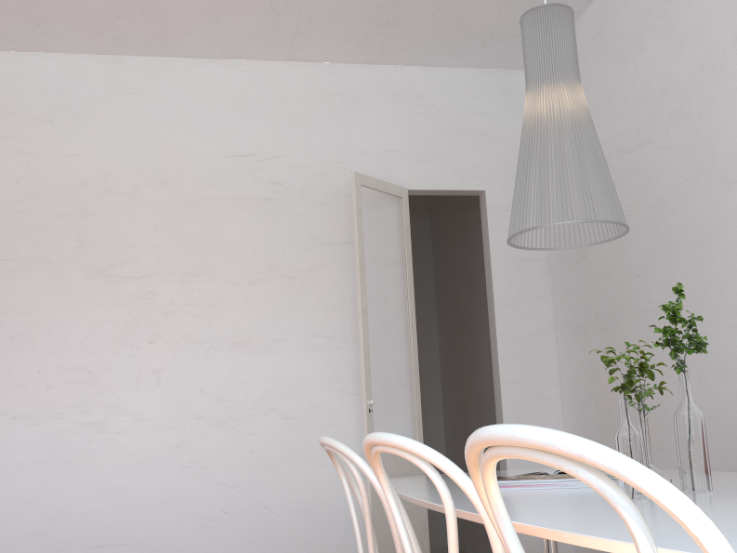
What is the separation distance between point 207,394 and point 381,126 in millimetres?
1691

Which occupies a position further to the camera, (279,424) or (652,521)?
(279,424)

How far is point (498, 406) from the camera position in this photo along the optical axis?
4.34 m

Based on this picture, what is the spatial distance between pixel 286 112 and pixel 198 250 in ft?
2.88

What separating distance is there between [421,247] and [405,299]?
251cm

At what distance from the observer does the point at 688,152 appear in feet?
10.6

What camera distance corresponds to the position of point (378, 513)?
3795mm

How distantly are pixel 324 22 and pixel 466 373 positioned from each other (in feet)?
9.31

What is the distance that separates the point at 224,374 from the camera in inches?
159

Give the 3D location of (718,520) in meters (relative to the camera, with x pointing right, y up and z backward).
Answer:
(0.49, -0.34, -1.16)

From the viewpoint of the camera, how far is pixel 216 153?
4.26 m

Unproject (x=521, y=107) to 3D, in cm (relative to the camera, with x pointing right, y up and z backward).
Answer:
(86, 95, -466)

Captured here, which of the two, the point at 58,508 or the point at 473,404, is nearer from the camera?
the point at 58,508

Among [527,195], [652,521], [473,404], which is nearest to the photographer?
[652,521]

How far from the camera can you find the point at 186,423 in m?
3.96

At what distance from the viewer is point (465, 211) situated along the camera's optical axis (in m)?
5.90

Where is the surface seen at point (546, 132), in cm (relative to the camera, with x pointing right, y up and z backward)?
(43, 35, -200)

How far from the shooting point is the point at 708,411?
3.11 meters

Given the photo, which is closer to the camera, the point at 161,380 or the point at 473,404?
the point at 161,380

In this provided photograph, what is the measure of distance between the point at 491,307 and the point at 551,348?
39 centimetres

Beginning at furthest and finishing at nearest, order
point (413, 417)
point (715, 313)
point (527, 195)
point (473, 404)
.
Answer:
point (473, 404) → point (413, 417) → point (715, 313) → point (527, 195)

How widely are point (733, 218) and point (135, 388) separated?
2.72 metres

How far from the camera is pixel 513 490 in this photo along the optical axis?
1915 millimetres
